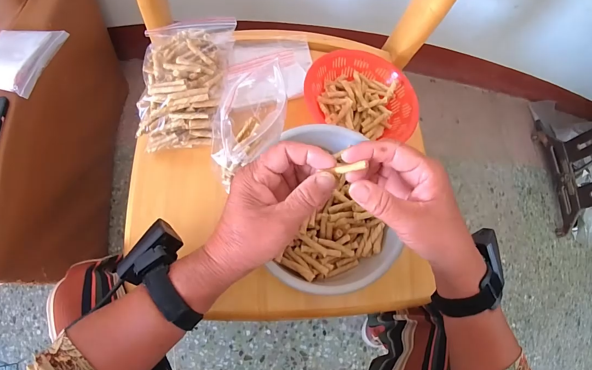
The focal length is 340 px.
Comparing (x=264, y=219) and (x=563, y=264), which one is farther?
(x=563, y=264)

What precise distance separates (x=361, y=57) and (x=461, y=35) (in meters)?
0.596

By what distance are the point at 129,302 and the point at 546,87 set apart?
1479 mm

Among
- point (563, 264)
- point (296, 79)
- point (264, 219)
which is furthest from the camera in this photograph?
point (563, 264)

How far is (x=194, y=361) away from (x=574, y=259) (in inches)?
53.95

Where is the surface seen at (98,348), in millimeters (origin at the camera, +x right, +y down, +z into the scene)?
(-173, 140, 230)

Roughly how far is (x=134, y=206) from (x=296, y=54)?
1.064 ft

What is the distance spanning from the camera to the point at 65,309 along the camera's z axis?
0.274 meters

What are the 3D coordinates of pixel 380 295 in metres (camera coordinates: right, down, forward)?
(0.109, 0.142, 0.410)

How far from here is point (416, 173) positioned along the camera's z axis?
270 millimetres

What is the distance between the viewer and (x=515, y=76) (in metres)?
1.008

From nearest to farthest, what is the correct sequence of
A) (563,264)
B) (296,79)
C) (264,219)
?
(264,219)
(296,79)
(563,264)

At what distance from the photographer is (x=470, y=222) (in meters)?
0.928

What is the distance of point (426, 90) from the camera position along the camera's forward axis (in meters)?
1.018

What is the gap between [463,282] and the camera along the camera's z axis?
26.3 centimetres

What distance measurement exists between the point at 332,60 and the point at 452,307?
36.3 cm

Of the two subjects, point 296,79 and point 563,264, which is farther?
point 563,264

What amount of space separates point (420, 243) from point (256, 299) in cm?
21.4

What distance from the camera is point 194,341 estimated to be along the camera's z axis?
73.7 centimetres

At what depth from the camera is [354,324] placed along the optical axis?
2.634ft

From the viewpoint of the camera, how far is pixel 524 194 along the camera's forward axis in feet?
3.260

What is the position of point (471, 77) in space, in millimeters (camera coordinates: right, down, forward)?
(619, -388, 1033)
